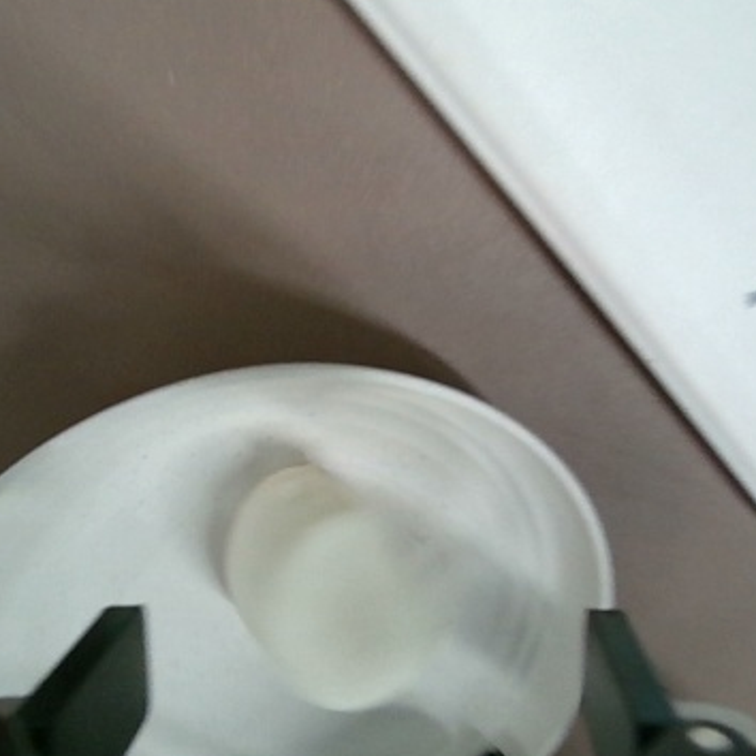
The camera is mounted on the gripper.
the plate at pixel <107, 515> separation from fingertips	8.8 cm
